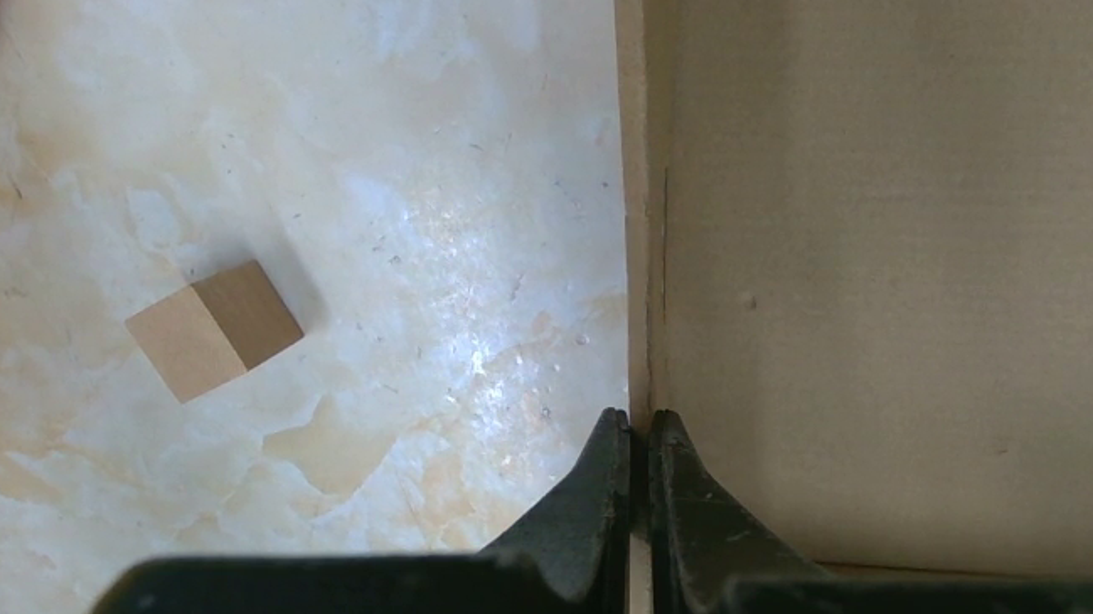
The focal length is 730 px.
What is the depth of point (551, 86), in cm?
17.2
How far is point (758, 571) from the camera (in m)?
0.078
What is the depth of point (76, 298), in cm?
20.8
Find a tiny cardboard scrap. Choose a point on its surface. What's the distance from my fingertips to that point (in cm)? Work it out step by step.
Where the fingertips would meet: at (643, 431), depth: about 14.9 cm
Tiny cardboard scrap: at (207, 335), depth: about 17.7 cm
Ahead = object depth - fingertip depth = 17.7 - 14.9 = 2.8 cm
Right of the fingertips: about -10.7 cm
Down from the fingertips: about -2.0 cm
Distance = sqrt(ahead^2 + right^2 + down^2) = sqrt(2.8^2 + (-10.7)^2 + (-2.0)^2) = 11.2 cm
